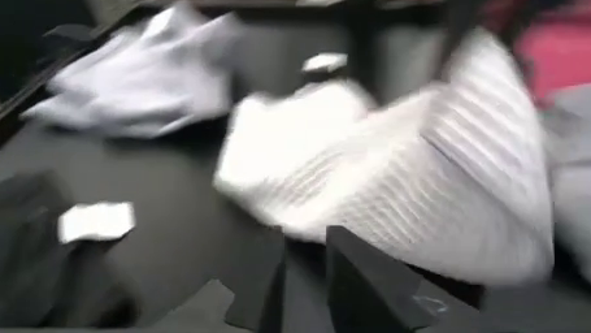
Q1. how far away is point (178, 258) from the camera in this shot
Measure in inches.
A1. Around 12.9 in

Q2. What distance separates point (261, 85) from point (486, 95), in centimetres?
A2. Around 32.7 cm

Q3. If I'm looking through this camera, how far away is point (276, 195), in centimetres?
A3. Around 31.2 cm

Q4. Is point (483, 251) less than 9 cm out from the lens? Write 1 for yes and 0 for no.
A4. 0

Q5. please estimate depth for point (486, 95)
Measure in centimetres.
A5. Around 20.0 cm

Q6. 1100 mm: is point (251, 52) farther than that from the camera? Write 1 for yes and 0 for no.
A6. 0

